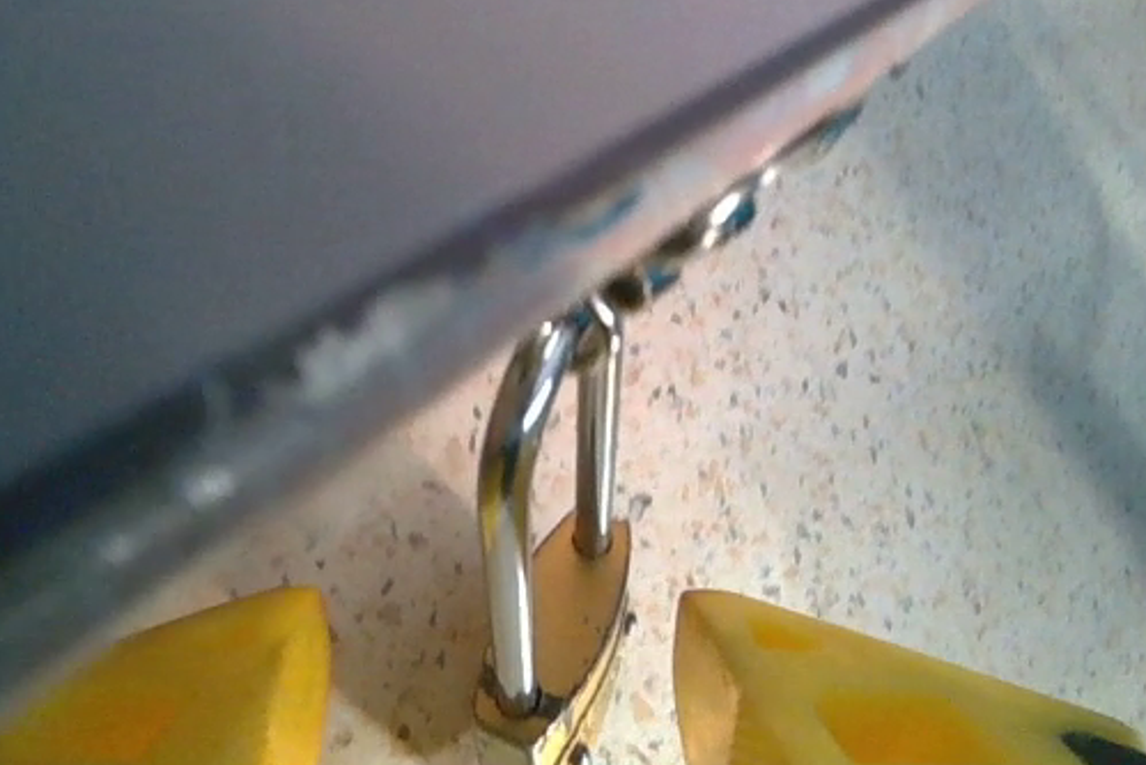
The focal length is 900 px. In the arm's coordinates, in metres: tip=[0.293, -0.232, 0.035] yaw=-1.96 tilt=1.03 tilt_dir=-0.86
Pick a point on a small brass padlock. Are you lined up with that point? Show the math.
Small brass padlock: pixel (556, 600)
Where the gripper would land if lowered straight down: (490, 640)
Gap right in the picture ≈ 0.015 m
Gap up in the picture ≈ 0.005 m
Picture right, in the arm's axes = (cos(yaw), sin(yaw)) = (cos(-1.96), sin(-1.96)) = (-0.379, -0.925)
Picture up, in the arm's axes = (-sin(yaw), cos(yaw)) = (0.925, -0.379)
Move = gap right * picture right + gap up * picture up = 0.015 * (-0.379, -0.925) + 0.005 * (0.925, -0.379) = (-0.001, -0.016) m
New position = tip + move = (0.293, -0.232) + (-0.001, -0.016) = (0.292, -0.248) m
Distance to move = sqrt((-0.001)^2 + (-0.016)^2) = 0.016 m
Lined up (within 0.02 m)? 0.016 < 0.02, so yes
